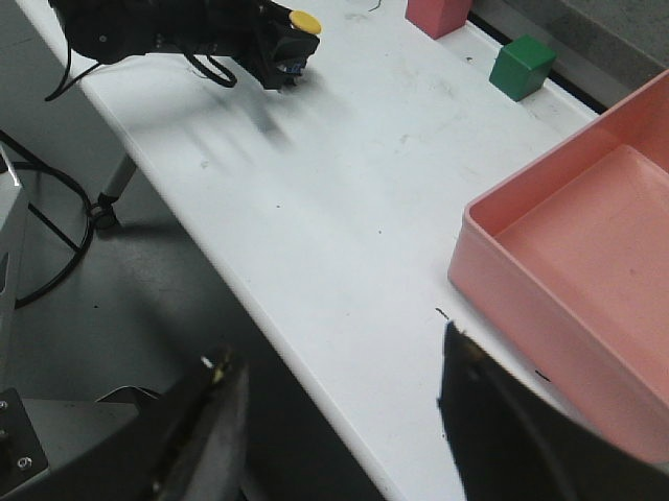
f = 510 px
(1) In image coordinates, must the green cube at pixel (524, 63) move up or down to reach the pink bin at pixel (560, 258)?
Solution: down
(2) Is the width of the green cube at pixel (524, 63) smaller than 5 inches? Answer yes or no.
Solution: Yes.
